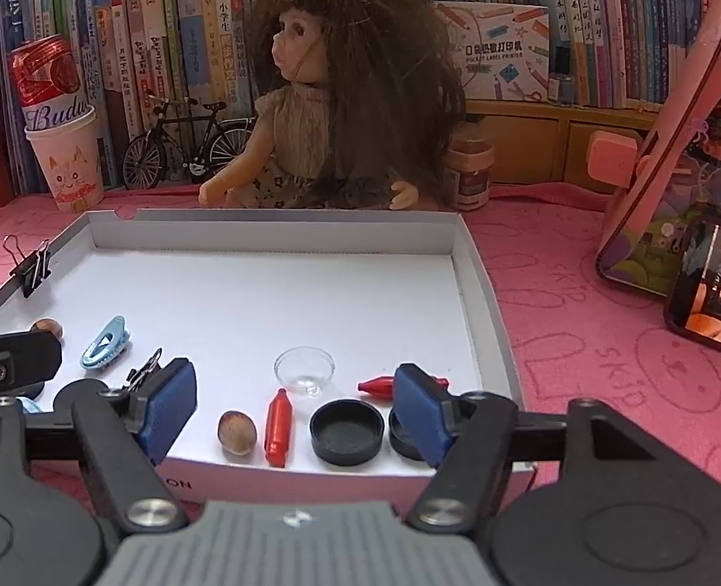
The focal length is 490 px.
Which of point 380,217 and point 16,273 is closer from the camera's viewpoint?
point 16,273

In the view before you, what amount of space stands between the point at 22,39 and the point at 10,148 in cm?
13.7

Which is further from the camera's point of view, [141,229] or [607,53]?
[607,53]

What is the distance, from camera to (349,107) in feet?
1.156

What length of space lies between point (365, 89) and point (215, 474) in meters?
0.275

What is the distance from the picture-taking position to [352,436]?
0.224 meters

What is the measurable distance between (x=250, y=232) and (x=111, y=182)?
0.829 feet

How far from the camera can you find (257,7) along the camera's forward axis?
0.386 metres

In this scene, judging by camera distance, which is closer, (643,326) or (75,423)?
(75,423)

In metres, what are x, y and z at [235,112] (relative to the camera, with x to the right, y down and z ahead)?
(-0.130, -0.190, 0.490)

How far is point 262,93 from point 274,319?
240 mm

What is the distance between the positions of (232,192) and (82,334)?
0.570 ft

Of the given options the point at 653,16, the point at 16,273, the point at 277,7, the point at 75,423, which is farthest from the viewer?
the point at 653,16

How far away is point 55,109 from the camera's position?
1.264 ft

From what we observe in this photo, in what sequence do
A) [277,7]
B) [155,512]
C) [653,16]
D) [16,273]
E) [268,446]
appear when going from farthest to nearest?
[653,16] → [277,7] → [16,273] → [268,446] → [155,512]

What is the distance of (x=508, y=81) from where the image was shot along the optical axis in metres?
0.445

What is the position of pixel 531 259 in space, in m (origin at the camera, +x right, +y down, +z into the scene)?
(0.135, -0.024, 0.375)

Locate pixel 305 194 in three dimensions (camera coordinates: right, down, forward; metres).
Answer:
(-0.047, -0.084, 0.419)

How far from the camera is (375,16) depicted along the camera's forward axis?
0.318 m

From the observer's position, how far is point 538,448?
0.086 meters

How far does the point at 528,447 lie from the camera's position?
0.087 metres

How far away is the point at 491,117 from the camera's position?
453mm

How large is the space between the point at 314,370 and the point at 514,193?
304mm
